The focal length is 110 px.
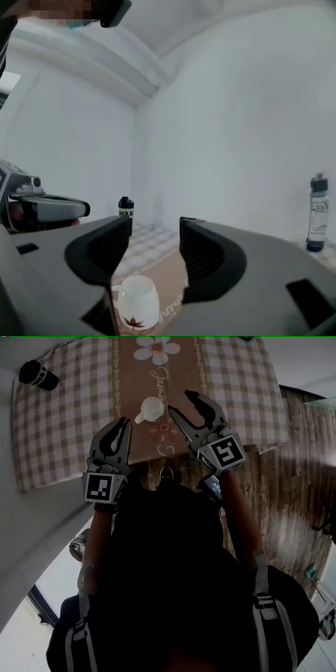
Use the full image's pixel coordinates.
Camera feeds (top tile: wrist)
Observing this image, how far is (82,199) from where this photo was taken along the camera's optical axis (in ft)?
2.01

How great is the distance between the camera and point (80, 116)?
2.092 ft

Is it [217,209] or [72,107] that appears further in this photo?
[72,107]

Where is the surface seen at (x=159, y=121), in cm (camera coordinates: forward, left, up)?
(81.9, 6.1, 36.0)

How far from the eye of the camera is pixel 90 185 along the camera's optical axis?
2.207ft

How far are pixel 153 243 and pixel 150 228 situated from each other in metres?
0.20

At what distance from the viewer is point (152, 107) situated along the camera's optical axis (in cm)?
89.8

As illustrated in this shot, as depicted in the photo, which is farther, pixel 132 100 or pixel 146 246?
pixel 132 100

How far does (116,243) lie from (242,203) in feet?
1.75

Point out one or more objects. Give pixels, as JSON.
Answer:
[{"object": "cup", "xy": [136, 301]}, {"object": "clear bottle", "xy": [318, 213]}]

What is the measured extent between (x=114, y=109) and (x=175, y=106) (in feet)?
1.89

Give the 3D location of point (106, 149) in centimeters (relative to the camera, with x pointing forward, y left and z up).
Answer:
(80.1, 48.8, 14.4)

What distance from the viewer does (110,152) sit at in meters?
0.83

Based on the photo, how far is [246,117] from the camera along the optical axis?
465 mm

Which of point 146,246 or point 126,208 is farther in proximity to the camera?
point 126,208

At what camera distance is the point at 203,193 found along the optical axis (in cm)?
55.8

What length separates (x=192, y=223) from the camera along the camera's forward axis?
0.296 feet

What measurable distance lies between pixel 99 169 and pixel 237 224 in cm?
90.9
